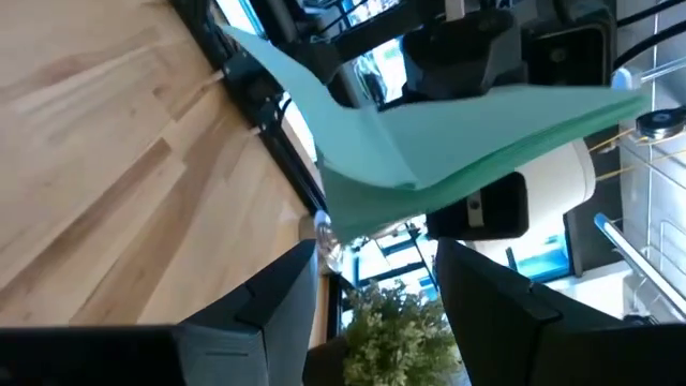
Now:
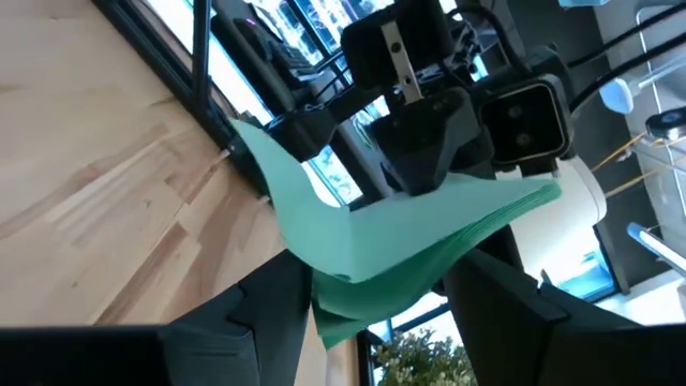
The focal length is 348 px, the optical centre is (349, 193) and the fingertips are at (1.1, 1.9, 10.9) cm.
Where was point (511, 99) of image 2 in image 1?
[557, 40]
